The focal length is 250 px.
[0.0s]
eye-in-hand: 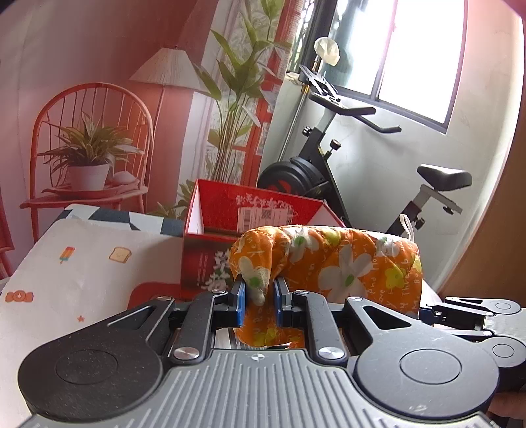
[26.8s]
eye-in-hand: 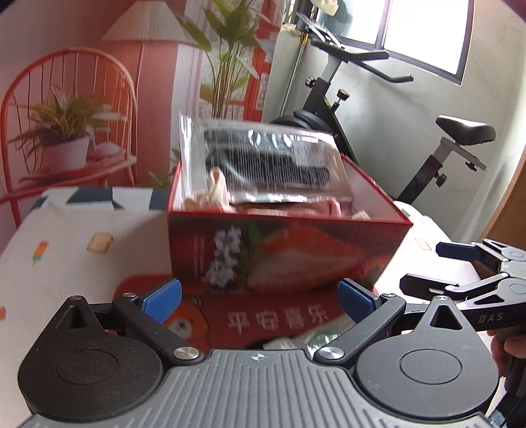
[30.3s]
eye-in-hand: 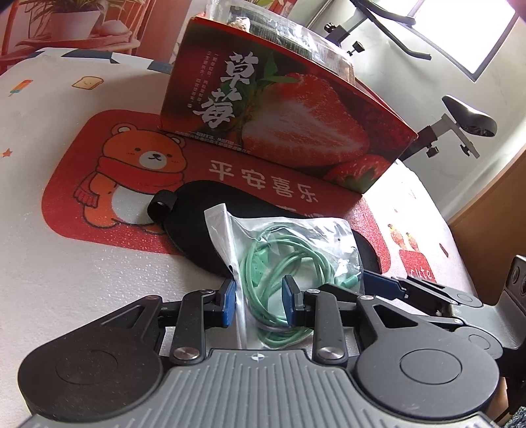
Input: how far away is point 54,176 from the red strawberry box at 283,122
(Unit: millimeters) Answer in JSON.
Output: {"value_mm": 233}
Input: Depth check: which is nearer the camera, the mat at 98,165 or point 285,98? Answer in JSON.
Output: {"value": "mat at 98,165"}
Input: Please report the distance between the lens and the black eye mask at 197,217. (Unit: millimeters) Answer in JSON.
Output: {"value_mm": 193}
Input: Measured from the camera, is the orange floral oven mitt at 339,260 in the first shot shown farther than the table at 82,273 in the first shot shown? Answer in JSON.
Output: {"value": false}
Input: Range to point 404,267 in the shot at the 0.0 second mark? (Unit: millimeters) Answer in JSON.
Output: {"value_mm": 184}
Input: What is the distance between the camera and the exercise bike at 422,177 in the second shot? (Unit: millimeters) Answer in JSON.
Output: {"value_mm": 765}
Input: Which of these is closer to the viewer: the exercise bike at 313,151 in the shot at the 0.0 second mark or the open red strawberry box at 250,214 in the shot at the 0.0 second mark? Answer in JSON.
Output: {"value": "open red strawberry box"}
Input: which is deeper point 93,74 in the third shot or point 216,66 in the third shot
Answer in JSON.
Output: {"value": "point 93,74 in the third shot"}
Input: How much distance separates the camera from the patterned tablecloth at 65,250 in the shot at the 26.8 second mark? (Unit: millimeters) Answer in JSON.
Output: {"value_mm": 300}
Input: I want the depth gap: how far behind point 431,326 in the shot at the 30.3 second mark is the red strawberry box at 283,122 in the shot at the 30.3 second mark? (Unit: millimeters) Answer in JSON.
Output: {"value_mm": 187}
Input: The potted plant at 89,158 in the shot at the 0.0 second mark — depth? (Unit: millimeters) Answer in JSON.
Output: {"value_mm": 598}
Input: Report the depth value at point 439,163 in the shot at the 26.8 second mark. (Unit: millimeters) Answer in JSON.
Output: {"value_mm": 697}
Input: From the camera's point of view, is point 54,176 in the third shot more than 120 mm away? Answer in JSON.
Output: {"value": true}
